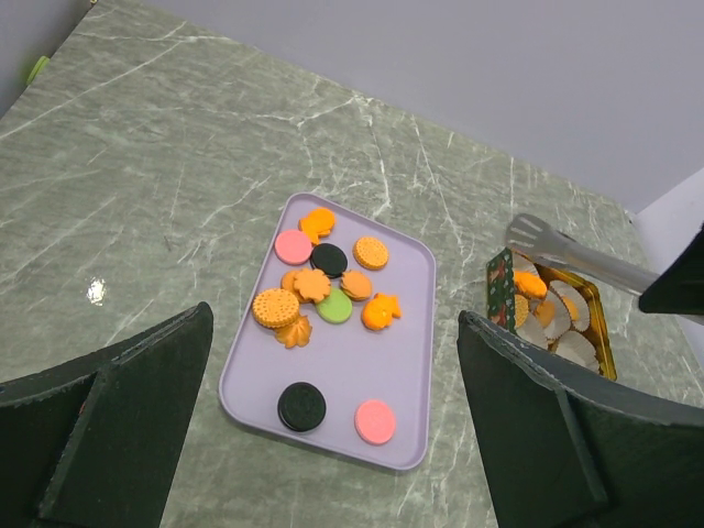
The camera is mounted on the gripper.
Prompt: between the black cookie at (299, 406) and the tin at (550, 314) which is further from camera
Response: tin

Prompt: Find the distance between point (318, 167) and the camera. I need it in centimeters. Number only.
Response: 62.3

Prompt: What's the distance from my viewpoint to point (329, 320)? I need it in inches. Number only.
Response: 19.0

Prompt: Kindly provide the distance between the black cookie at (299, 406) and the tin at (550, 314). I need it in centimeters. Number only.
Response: 40.5

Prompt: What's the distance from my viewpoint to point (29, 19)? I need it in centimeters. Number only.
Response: 50.9

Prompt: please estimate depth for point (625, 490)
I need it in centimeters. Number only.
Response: 6.1

